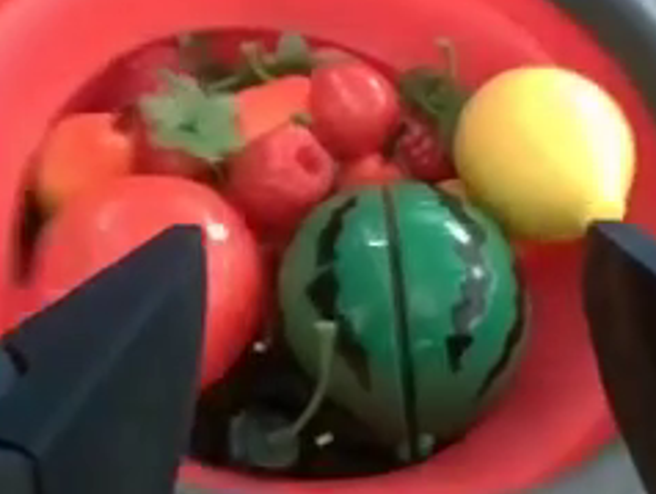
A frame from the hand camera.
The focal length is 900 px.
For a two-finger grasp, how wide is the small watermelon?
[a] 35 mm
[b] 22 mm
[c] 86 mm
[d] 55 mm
[d]
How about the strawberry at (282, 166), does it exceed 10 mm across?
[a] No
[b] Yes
[b]
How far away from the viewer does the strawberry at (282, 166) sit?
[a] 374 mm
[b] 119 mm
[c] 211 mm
[c]
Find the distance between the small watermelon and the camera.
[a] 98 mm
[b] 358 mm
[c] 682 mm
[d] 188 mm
[d]
